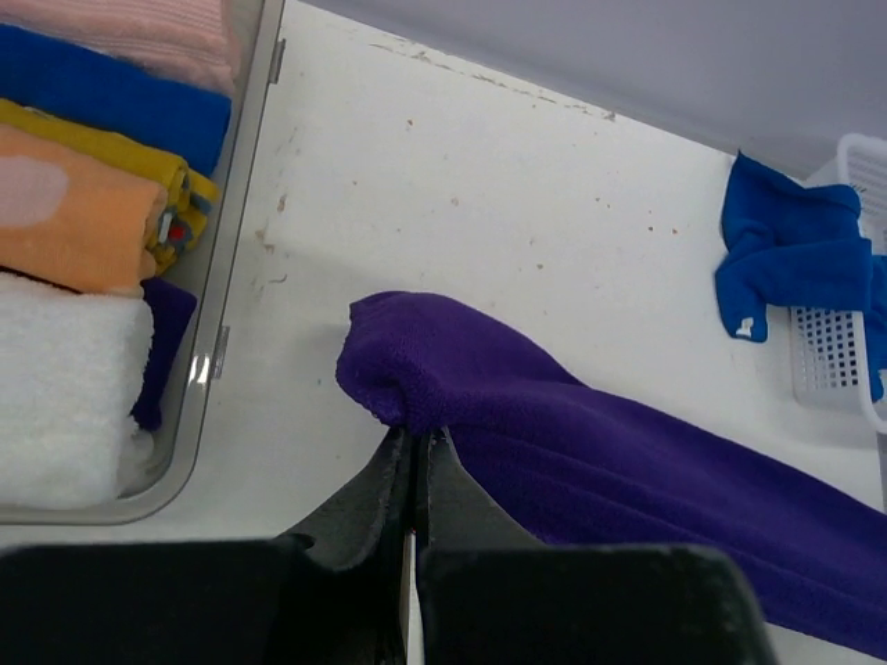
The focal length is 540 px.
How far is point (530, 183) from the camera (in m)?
0.561
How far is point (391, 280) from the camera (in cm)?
48.6
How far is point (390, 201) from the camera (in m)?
0.497
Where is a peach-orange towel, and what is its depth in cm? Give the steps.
Position in the image: (78, 218)
Opposite edges: (50, 280), (91, 157)
Size in the image = sqrt((91 - 50)**2 + (280 - 157)**2) = 130 px
Actual size ~ 7.8 cm
Depth = focal length * actual size / size in the image = 540 * 7.8 / 130 = 32.4 cm
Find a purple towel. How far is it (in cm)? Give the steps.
Position in the image: (171, 304)
Opposite edges: (158, 426), (170, 284)
Size in the image = sqrt((170 - 158)**2 + (426 - 284)**2) = 143 px
Actual size ~ 9.7 cm
Depth = focal length * actual size / size in the image = 540 * 9.7 / 143 = 36.6 cm
